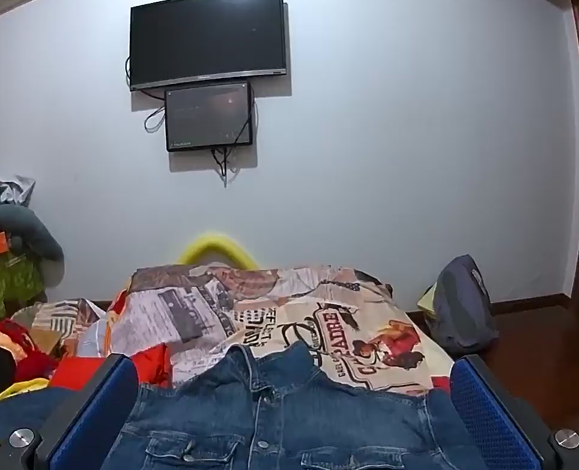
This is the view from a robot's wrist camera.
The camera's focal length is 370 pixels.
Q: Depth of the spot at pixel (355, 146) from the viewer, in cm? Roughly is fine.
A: 166
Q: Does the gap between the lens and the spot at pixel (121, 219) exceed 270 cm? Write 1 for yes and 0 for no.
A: 0
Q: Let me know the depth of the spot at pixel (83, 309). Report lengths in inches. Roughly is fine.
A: 45
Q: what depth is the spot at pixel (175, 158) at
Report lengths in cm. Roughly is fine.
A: 165
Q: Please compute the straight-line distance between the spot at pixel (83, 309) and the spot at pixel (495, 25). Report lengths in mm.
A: 2330
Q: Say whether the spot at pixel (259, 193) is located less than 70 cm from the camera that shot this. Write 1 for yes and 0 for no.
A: 0
